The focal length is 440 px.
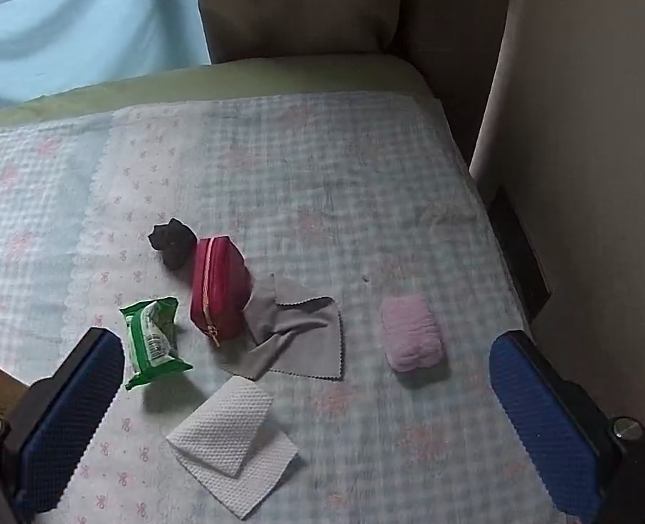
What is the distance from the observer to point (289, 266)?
19.84 inches

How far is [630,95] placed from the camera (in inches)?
15.54

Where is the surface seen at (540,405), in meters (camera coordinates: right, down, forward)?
(0.049, 0.034, 0.087)

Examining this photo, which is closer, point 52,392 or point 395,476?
point 52,392

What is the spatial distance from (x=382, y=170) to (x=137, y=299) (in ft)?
1.165

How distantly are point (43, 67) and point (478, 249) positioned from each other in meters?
1.081

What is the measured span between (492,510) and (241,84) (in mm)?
713

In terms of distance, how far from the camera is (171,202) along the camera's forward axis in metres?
0.562

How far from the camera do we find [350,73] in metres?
0.707

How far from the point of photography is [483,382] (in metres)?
0.417

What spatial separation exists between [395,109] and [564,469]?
631mm

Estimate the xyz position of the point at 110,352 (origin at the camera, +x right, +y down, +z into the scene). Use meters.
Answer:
(-0.054, 0.024, 0.101)

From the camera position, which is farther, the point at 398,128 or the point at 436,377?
the point at 398,128

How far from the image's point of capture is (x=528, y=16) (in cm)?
56.7

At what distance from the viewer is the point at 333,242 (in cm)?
52.0

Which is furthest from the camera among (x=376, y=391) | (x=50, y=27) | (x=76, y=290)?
(x=50, y=27)

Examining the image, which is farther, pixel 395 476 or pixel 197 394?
pixel 197 394

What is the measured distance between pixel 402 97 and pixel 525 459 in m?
0.543

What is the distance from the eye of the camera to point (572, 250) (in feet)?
1.899

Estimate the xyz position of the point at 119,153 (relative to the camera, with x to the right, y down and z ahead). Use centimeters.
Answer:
(-31.7, -16.4, 61.5)

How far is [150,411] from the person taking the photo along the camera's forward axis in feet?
1.368

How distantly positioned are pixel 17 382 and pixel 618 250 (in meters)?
0.728

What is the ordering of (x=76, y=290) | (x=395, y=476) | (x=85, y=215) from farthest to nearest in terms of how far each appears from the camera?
(x=85, y=215) > (x=76, y=290) > (x=395, y=476)
